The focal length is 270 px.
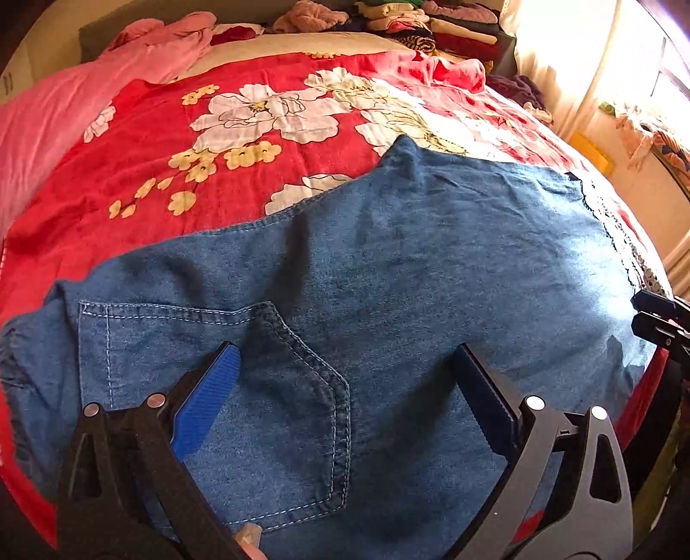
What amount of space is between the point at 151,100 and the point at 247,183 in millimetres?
410

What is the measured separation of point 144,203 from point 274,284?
14.2 centimetres

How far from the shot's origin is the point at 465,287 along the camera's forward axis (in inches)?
4.84

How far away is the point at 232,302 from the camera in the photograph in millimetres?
105

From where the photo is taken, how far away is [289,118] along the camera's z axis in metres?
0.213

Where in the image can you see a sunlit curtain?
(581, 56)

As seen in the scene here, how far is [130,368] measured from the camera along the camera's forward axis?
0.244 ft

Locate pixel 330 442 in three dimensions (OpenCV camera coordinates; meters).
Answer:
(-0.005, 0.063, 0.085)

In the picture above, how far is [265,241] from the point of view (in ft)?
0.403

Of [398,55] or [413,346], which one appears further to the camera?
[398,55]

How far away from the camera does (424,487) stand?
0.078 meters

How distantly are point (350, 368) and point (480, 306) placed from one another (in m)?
0.071

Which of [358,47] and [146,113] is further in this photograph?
[358,47]

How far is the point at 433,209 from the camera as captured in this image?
0.483 feet

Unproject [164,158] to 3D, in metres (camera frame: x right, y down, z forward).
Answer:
(-0.161, -0.104, 0.180)

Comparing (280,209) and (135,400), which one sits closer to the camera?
(135,400)

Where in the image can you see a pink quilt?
[64,107]

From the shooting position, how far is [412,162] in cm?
15.7

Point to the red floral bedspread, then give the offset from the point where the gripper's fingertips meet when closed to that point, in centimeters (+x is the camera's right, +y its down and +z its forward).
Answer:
(215, 129), offset (-12.2, -17.3, 7.2)

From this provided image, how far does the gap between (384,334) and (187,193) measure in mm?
160
